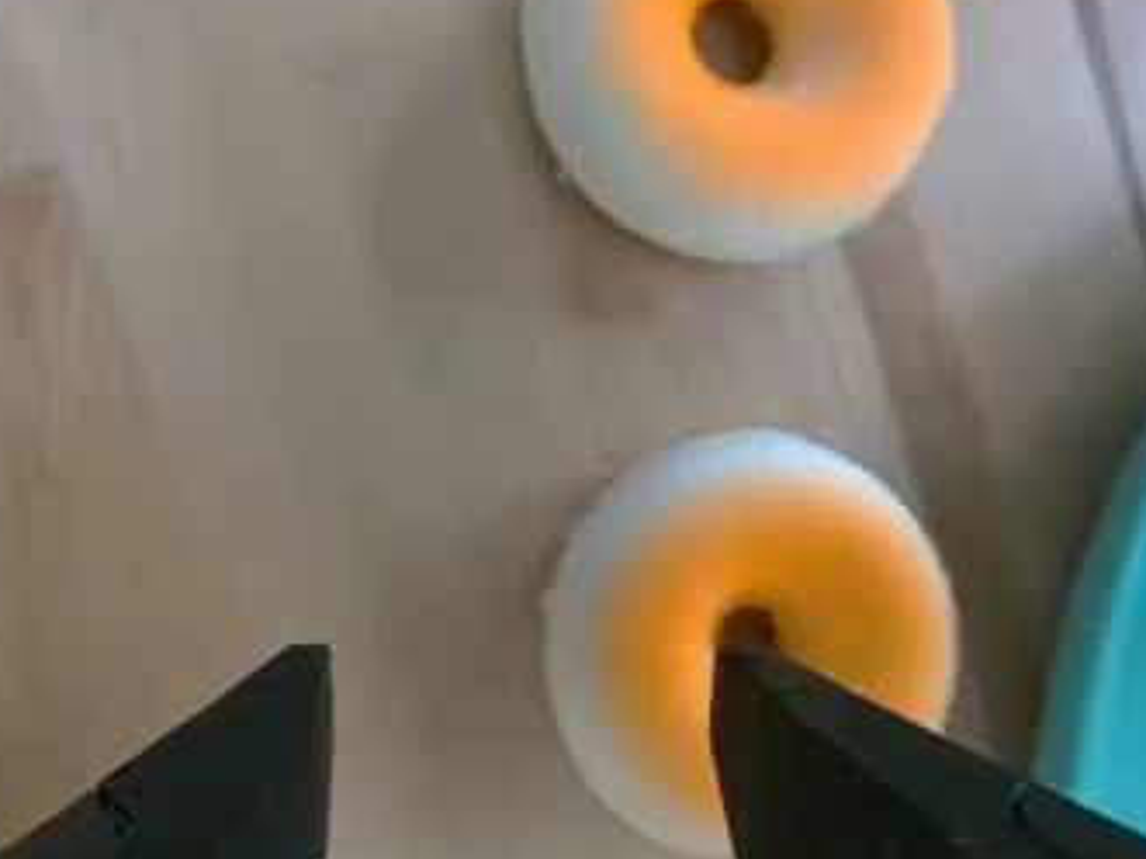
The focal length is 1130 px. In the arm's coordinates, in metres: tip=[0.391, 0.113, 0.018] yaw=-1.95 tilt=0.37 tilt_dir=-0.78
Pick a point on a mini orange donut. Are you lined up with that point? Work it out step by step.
Mini orange donut: at (742, 524)
Where the gripper would land: (501, 668)
Gap right in the image ≈ 0.023 m
Gap up in the image ≈ 0.017 m
Image right, in the arm's axes = (cos(yaw), sin(yaw)) = (cos(-1.95), sin(-1.95)) = (-0.370, -0.929)
Image up, in the arm's axes = (-sin(yaw), cos(yaw)) = (0.929, -0.370)
Move = gap right × image right + gap up × image up = 0.023 × (-0.370, -0.929) + 0.017 × (0.929, -0.370) = (0.007, -0.028) m
Target = tip + move = (0.391, 0.113) + (0.007, -0.028) = (0.398, 0.085) m
Distance to move = √(0.007² + (-0.028)²) = 0.029 m
Lined up (within 0.02 m)? 0.029 ≥ 0.02, so no
